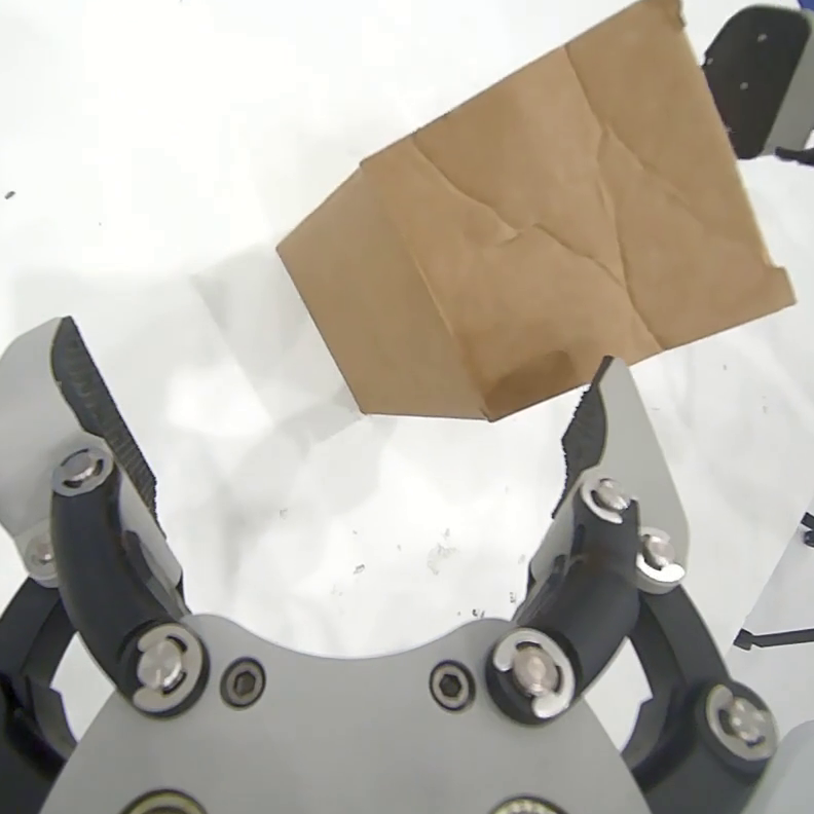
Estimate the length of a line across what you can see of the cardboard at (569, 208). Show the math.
Actual span ≈ 14.1 cm
Endpoints: (309, 309), (730, 146)
Span in pixels = sqrt((730 - 309)^2 + (309 - 146)^2) = 451 px
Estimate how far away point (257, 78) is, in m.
0.21
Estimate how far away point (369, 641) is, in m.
0.20
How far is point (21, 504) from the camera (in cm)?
7.5
